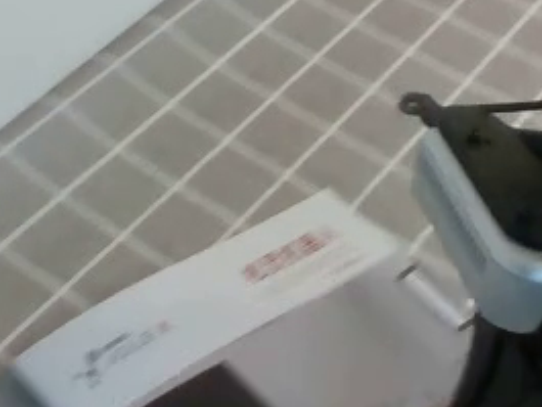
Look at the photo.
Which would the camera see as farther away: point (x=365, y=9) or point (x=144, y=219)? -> The farther one is point (x=365, y=9).
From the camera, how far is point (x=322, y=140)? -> 708mm, roughly.
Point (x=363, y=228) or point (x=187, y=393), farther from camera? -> That's point (x=363, y=228).
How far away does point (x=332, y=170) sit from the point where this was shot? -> Estimated at 693mm.
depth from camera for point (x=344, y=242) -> About 656mm from the camera.
